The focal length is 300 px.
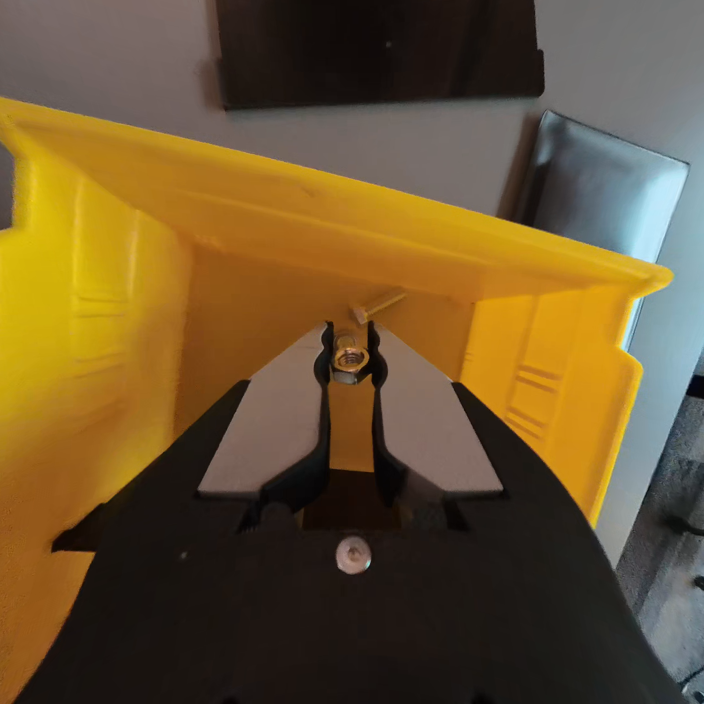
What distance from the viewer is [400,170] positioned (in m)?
0.188

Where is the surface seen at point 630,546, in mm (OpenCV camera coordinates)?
(1163, 811, 1234)

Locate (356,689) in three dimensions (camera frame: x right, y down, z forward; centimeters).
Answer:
(0.1, 4.2, 3.7)

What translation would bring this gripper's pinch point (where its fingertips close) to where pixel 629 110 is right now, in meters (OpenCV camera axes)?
(0.188, -0.150, 0.047)

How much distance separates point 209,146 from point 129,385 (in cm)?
11.6

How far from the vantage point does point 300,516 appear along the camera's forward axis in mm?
150

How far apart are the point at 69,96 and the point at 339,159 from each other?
0.148 m

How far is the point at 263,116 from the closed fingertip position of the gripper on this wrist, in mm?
136

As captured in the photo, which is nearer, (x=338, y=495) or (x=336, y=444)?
(x=338, y=495)

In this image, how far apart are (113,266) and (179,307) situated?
0.054 m

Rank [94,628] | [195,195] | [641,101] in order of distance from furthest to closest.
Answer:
[641,101] > [195,195] > [94,628]

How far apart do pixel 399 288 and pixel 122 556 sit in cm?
17.2

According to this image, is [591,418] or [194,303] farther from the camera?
[194,303]

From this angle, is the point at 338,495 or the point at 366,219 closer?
the point at 366,219

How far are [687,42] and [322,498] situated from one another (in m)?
0.379

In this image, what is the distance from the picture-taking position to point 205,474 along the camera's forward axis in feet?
0.219

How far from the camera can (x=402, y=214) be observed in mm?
94

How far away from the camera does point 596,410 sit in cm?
11.9

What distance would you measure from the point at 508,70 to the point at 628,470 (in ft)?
1.010

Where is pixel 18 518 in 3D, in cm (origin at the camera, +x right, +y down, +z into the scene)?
(-11.1, 5.6, 9.8)

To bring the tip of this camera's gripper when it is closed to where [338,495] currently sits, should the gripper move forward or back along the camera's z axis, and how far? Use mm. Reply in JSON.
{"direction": "forward", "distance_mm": 22}

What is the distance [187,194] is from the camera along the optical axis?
105 millimetres

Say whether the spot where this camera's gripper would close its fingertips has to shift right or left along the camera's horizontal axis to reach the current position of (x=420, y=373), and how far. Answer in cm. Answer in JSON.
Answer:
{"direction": "right", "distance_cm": 2.4}

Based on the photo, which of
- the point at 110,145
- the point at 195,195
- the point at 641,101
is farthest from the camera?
the point at 641,101

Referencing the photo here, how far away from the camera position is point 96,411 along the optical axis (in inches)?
4.87

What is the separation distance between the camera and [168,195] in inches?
4.26

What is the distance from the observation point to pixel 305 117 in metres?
0.176
